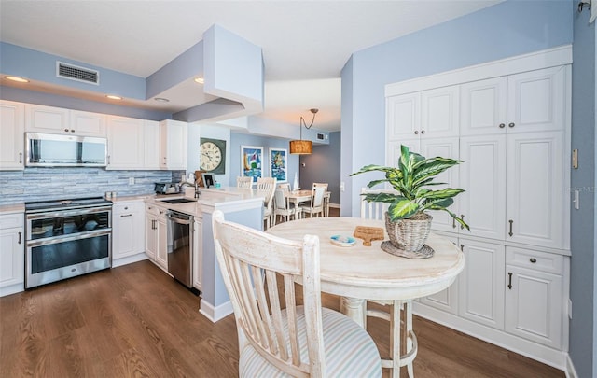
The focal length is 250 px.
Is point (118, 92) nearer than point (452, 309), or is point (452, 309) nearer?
point (452, 309)

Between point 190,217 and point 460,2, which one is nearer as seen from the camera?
point 460,2

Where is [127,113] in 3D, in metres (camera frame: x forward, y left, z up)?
(3.68, 2.55, 1.13)

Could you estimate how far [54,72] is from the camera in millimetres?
2660

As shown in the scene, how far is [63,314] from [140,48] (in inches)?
102

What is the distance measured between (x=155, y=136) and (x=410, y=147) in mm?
3612

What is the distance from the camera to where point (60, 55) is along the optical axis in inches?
105

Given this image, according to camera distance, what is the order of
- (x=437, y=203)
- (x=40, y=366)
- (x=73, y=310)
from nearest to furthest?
(x=437, y=203), (x=40, y=366), (x=73, y=310)

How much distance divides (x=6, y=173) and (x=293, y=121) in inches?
200

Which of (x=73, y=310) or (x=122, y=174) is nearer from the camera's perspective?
(x=73, y=310)

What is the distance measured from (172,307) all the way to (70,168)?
96.3 inches

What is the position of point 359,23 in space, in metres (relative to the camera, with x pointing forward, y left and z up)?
(2.13, -0.53, 1.42)

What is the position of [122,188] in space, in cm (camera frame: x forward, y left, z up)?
(369, 263, 1)

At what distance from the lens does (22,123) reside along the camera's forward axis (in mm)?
2682

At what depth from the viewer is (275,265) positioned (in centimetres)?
70

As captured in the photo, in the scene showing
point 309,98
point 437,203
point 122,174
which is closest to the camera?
point 437,203

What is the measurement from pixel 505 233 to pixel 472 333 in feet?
2.70

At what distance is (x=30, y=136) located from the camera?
8.90 ft

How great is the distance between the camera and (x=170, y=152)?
377 centimetres

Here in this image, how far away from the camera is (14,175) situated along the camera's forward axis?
284cm

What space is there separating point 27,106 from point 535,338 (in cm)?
509

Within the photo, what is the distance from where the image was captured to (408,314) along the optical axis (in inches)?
57.5

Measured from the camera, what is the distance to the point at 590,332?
1.27 meters
